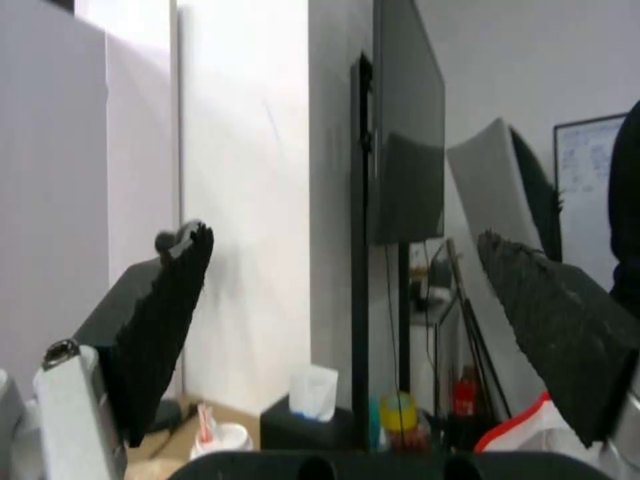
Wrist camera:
Query: Tell me the distance between the camera and pixel column 439, row 27. (in cm)
Result: 268.5
Query: Range to pixel column 37, row 33 (cm)?
Result: 112.9
Query: Can you tell if pixel column 224, row 56 is closer to the camera than pixel column 388, row 163? (Y/N)
Result: N
Query: Quick sanity check: pixel column 27, row 221 more than 50 centimetres out from the camera? (Y/N)
Result: Y
